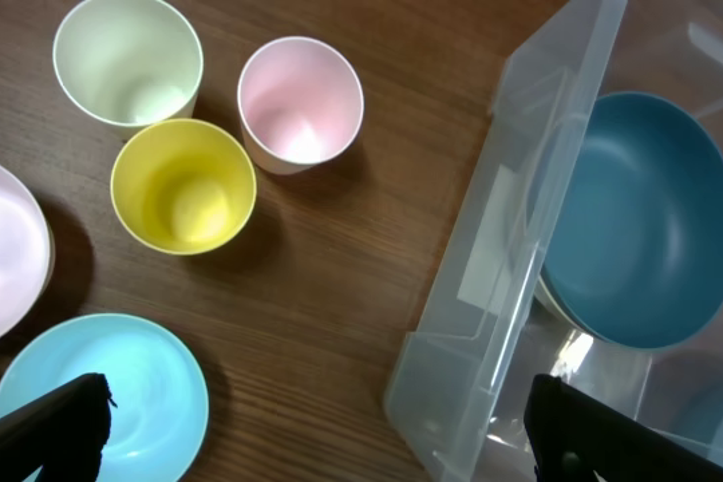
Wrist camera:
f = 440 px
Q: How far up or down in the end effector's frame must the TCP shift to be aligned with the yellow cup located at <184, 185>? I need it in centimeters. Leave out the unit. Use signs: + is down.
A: 3.0
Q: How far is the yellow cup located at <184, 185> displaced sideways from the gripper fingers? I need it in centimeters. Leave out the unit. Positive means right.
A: -9.9
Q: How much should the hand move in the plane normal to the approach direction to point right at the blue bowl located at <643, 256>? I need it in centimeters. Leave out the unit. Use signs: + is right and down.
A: (28.6, 10.8)
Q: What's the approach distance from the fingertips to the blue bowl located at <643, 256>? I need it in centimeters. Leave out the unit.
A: 26.8
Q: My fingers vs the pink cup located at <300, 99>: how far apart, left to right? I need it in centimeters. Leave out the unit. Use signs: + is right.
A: -1.5
